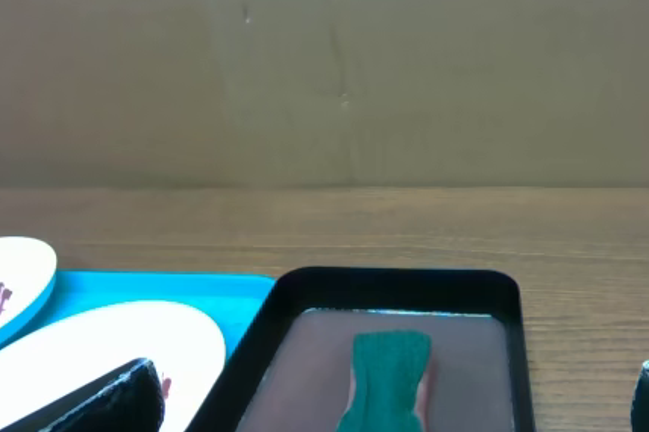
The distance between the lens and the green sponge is 275 millimetres.
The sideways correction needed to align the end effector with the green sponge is 9 millimetres to the left.
